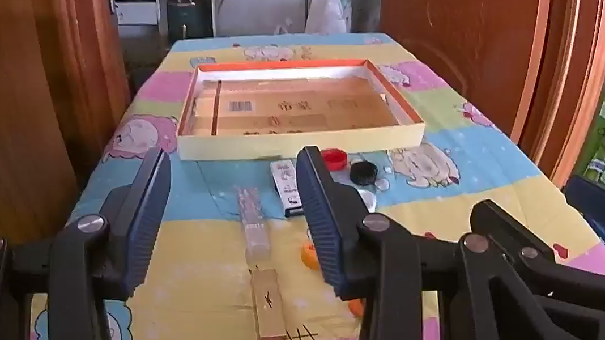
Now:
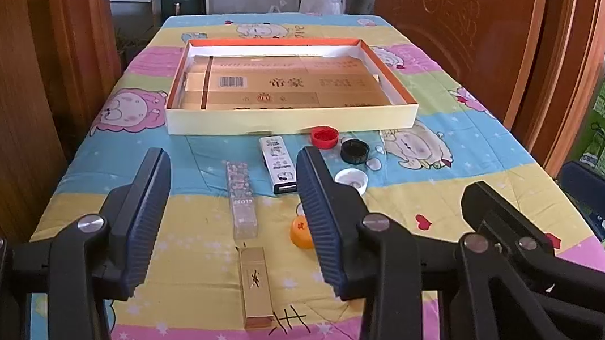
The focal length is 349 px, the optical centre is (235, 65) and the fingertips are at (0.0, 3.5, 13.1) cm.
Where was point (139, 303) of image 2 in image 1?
[157, 329]
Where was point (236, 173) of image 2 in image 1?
[247, 197]
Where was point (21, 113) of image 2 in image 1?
[33, 138]
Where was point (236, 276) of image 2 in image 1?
[249, 298]
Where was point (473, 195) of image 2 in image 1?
[481, 214]
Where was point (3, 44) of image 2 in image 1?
[14, 73]
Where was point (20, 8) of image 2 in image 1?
[30, 37]
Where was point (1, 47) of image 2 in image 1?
[13, 76]
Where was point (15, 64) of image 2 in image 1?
[26, 91]
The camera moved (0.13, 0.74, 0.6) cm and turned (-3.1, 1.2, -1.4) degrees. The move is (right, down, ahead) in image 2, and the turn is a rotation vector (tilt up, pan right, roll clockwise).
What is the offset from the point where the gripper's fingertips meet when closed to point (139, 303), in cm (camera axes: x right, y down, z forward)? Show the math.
In image 1: (157, 329)
Lens distortion: too large to triangulate
Depth by eye ≈ 19.2 cm
Right of the camera ≈ -6.7 cm
Down from the camera ≈ 16.3 cm
Offset = (right, down, depth) - fingertips = (-6.7, 16.3, 19.2) - (0.0, 3.5, 13.1) = (-6.7, 12.8, 6.1) cm
Would closing now pinch that exact spot? no
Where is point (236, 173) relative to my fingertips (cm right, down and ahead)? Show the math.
In image 1: (247, 197)
Lens distortion: small
With the camera's turn undone = (247, 197) rotated by (3.1, -1.2, 1.4) degrees = (237, 176)
Shift in y = 176 - 173 = 3 px, too small to triangulate
Depth by eye ≈ 30.3 cm
Right of the camera ≈ 0.0 cm
Down from the camera ≈ 9.6 cm
Offset = (right, down, depth) - fingertips = (0.0, 9.6, 30.3) - (0.0, 3.5, 13.1) = (0.0, 6.1, 17.2) cm
Would closing now pinch that exact spot? no
